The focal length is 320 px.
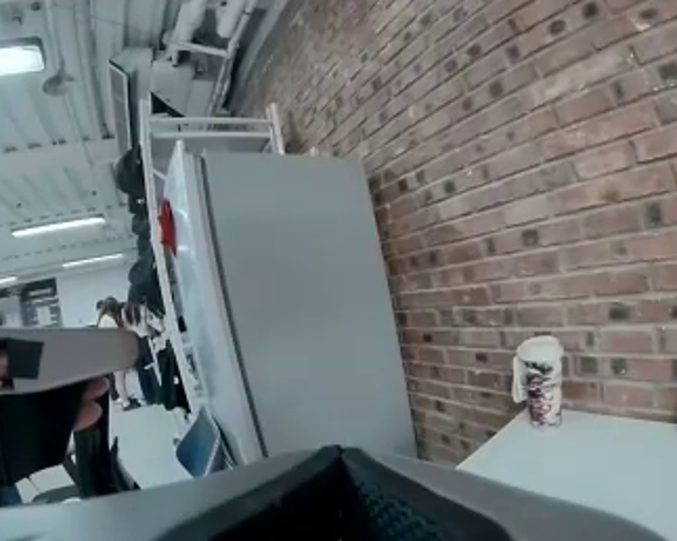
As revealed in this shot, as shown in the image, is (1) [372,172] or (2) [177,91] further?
(2) [177,91]

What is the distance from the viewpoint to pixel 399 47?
832 mm

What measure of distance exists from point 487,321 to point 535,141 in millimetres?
436

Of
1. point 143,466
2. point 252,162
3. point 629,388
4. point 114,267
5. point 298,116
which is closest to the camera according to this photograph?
point 629,388

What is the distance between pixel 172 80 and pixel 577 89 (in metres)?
2.05

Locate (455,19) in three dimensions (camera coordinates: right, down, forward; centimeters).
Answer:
(29.0, -63.3, 66.8)

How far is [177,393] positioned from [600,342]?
4.208 ft

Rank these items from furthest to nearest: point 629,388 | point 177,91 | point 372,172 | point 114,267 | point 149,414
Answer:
point 114,267 → point 149,414 → point 177,91 → point 372,172 → point 629,388

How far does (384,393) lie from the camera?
0.89 m

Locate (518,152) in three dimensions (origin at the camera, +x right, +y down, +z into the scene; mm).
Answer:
(389, -262, 622)

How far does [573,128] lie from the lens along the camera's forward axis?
1.694 ft

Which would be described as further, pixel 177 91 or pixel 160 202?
pixel 177 91

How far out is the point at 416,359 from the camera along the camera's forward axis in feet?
3.23

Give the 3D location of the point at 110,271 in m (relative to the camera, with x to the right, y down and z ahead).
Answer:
(-3.739, -0.034, 4.577)

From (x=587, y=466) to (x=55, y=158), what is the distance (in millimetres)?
4001

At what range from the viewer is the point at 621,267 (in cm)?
48.1

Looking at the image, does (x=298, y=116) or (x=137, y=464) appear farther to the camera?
(x=137, y=464)

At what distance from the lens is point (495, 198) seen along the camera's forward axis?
2.258ft

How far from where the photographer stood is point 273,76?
151.4 centimetres

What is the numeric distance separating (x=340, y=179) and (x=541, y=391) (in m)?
0.73

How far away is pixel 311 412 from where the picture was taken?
75.4 centimetres

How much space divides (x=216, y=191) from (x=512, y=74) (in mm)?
709

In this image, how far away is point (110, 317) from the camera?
3643 mm
